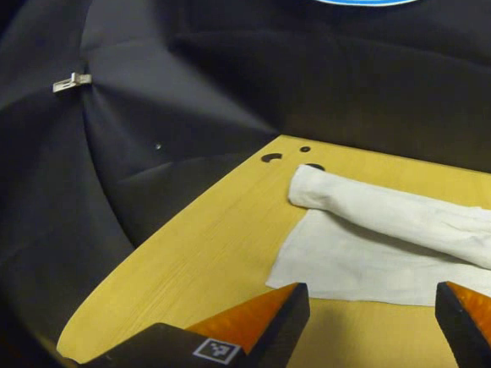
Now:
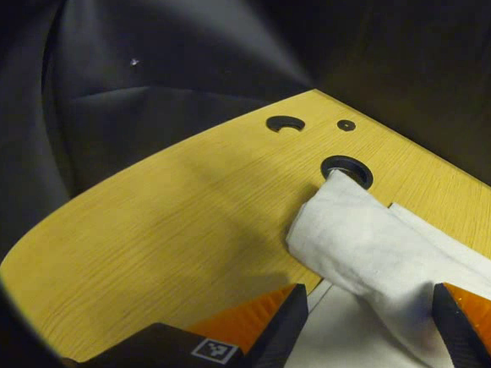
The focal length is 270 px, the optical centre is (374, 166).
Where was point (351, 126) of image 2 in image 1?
[308, 148]
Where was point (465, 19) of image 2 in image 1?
[337, 76]
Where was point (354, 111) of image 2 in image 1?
[308, 140]
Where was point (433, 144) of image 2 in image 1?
[356, 144]
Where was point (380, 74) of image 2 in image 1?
[311, 115]
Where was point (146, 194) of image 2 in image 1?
[219, 199]
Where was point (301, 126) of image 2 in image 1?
[279, 156]
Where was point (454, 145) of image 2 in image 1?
[367, 140]
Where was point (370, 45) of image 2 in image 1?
[299, 102]
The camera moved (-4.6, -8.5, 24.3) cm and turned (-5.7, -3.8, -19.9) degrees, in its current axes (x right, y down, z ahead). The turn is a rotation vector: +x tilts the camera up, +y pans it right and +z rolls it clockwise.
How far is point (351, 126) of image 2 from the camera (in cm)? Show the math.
In image 1: (308, 148)
Lens distortion: too large to triangulate
Estimated depth ~ 34.7 cm
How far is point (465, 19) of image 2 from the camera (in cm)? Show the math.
In image 1: (337, 76)
Lens distortion: too large to triangulate
Estimated depth ~ 20.8 cm
